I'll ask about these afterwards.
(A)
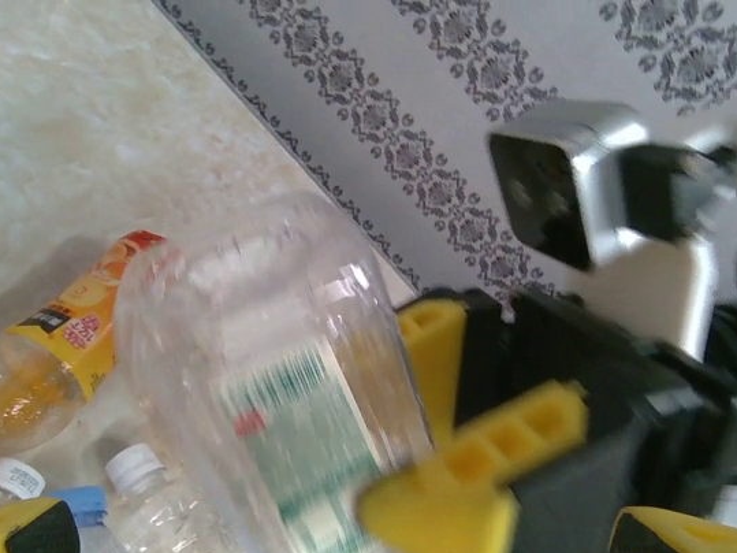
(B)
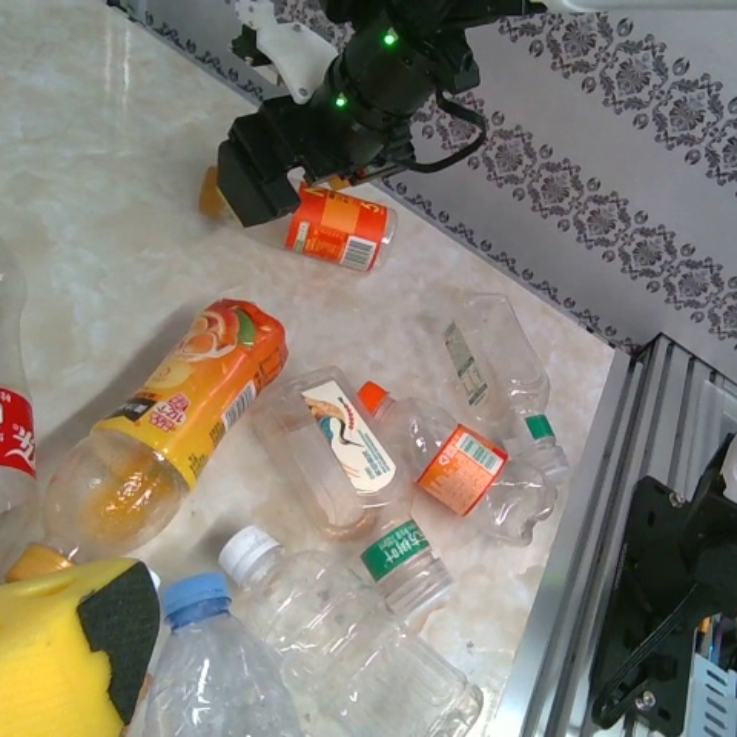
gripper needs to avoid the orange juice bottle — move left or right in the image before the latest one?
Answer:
right
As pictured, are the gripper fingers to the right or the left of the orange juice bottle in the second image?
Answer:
right
